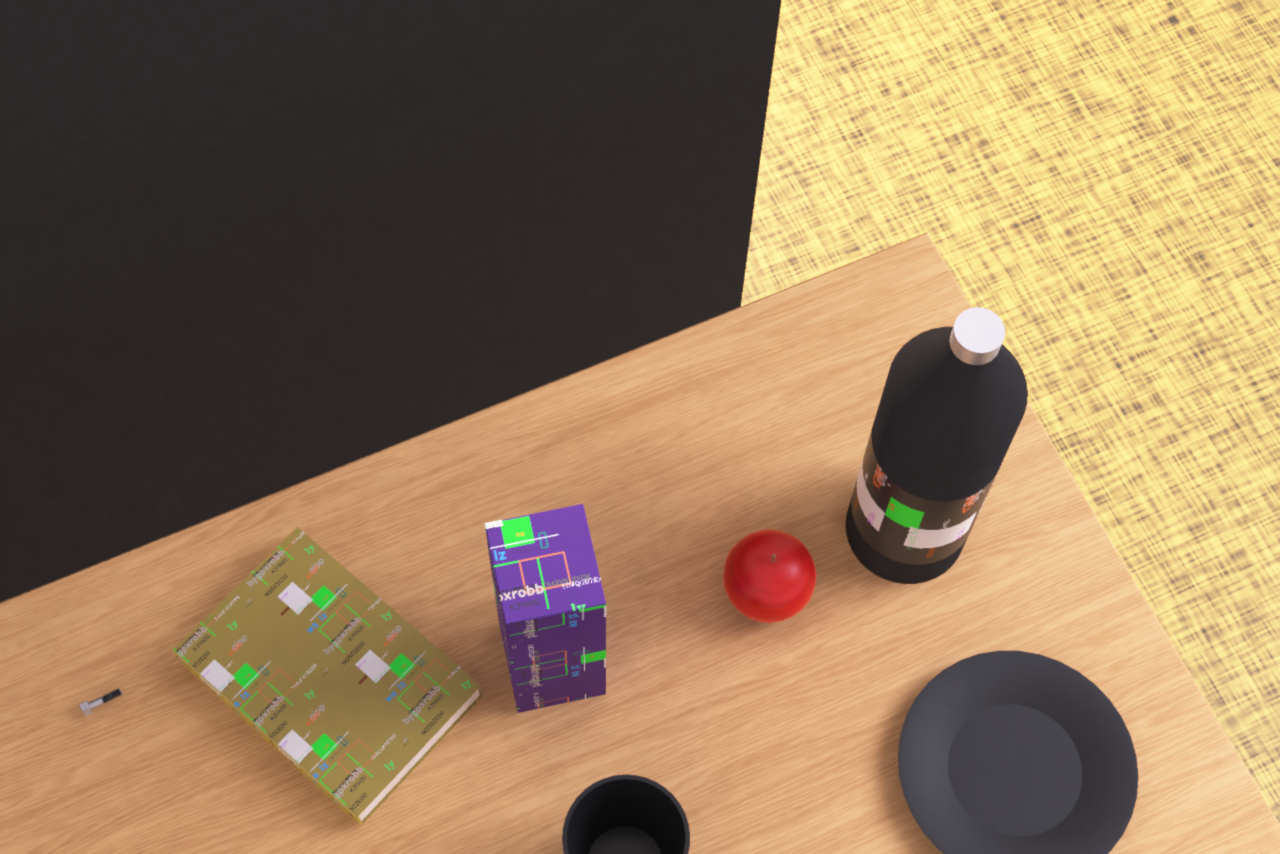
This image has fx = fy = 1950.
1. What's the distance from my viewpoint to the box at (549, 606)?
1.20 m
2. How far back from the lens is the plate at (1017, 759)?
1.35 m
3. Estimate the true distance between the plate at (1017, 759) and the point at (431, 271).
0.75 m
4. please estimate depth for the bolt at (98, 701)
1.36 m
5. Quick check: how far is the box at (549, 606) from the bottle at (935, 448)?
0.26 m
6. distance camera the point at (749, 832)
1.33 m
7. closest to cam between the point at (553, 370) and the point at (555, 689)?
the point at (555, 689)
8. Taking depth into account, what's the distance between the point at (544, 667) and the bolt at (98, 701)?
0.32 m
